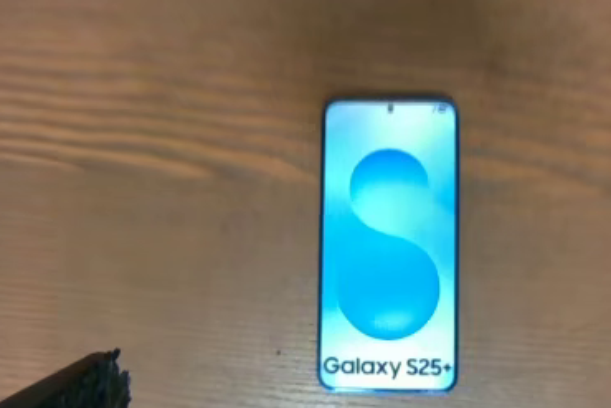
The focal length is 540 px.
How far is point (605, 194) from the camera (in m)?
0.298
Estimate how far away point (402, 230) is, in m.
0.288
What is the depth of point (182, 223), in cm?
29.8
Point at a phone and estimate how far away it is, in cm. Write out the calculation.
Location: (387, 341)
Edge pixels: (388, 96), (388, 390)
Span in pixels = 390 − 96 = 294 px
Real span ≈ 15.7 cm
Distance from the camera = focal length × real span ÷ span in pixels = 540 × 15.7 ÷ 294 = 28.8 cm
